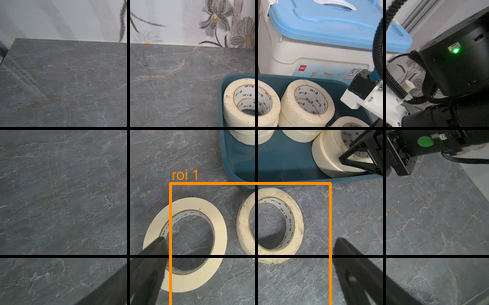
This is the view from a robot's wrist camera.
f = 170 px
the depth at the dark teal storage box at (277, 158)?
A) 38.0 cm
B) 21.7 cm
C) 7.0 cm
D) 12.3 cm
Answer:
A
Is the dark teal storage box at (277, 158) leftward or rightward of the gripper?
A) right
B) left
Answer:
A
